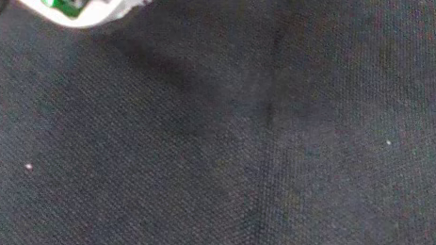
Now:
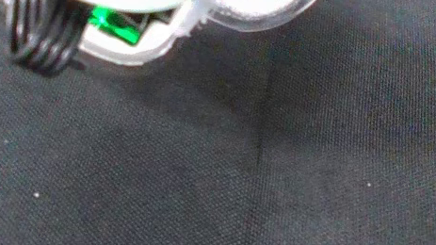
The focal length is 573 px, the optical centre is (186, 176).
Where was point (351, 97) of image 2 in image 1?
[364, 53]
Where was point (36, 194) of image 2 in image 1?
[28, 165]
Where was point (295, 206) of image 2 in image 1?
[310, 168]
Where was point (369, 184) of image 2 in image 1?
[389, 142]
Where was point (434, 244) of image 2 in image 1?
out of view
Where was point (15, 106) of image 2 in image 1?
[2, 74]
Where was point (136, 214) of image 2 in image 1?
[137, 182]
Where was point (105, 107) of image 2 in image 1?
[100, 73]
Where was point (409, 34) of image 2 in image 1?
out of view
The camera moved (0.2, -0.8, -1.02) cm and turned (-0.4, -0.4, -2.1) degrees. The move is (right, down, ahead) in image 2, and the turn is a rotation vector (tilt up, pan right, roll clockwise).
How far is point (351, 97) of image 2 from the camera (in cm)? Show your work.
Same point in image 1: (364, 53)
Lens distortion: small
Without the rotation = (364, 53) rotated by (0.4, 0.4, 2.1) degrees = (373, 55)
Parallax in y = 55 - 97 = -42 px
Pixels from centre = 55 - 176 = -121 px
Depth = (focal length × move down - pixels from centre × move ahead) / parallax = (573 × (-0.8) - (-121) × (-1.02)) / (-42) = (-458.4 - 123.42) / (-42) = -581.82 / (-42) = 13.9 cm
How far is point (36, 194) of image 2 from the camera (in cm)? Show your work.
Same point in image 1: (28, 165)
Lens distortion: small
Without the rotation = (28, 165) rotated by (0.4, 0.4, 2.1) degrees = (33, 155)
Parallax in y = 155 - 194 = -39 px
Pixels from centre = 155 - 176 = -21 px
Depth = (focal length × move down - pixels from centre × move ahead) / parallax = (573 × (-0.8) - (-21) × (-1.02)) / (-39) = (-458.4 - 21.42) / (-39) = -479.82 / (-39) = 12.3 cm
